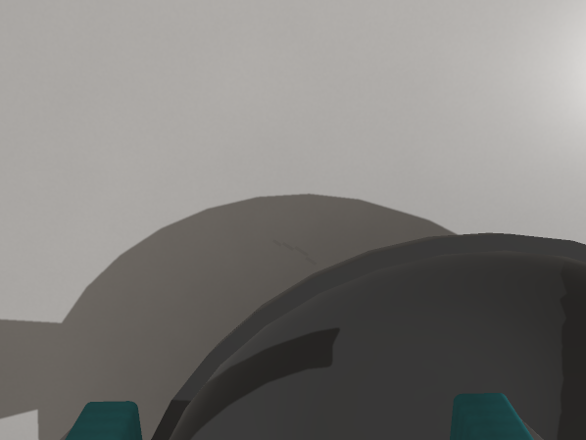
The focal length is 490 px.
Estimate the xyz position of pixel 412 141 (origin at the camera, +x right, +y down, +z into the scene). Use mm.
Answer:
(27, -18, 110)

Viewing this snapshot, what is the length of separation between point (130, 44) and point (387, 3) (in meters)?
0.05

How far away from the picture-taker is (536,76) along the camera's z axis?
0.354 ft

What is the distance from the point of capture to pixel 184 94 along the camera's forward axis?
105mm

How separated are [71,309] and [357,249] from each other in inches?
2.75

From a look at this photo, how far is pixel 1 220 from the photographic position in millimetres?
111

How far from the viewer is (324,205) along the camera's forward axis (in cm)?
11.4

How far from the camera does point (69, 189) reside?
0.359 ft

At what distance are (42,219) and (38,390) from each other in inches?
1.80

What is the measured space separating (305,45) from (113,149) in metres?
0.05

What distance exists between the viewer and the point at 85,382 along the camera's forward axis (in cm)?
12.4

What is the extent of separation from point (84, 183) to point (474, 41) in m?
0.09

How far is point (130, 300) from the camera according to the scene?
11.8cm

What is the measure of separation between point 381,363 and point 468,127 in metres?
0.06

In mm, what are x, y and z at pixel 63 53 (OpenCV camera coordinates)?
(-47, -34, 101)

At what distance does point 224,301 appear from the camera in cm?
12.0

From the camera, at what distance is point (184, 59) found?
0.337 feet

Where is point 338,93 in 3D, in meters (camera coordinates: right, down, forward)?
(0.010, -0.027, 0.107)
